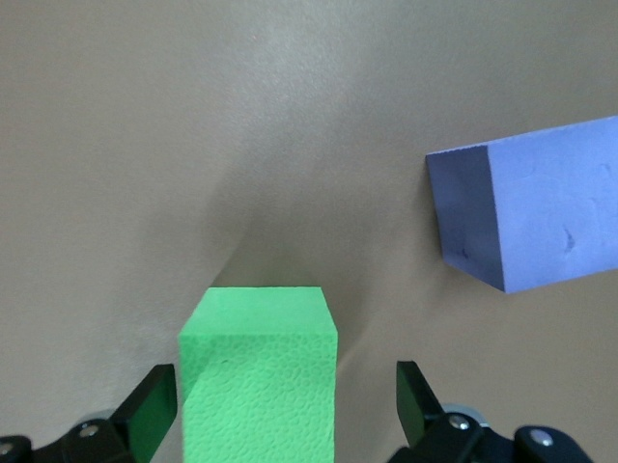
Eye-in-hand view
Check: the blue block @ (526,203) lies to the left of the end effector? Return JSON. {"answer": false}
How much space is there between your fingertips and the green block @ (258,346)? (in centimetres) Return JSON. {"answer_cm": 3.0}
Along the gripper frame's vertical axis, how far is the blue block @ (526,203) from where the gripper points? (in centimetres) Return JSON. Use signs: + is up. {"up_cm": 7.3}
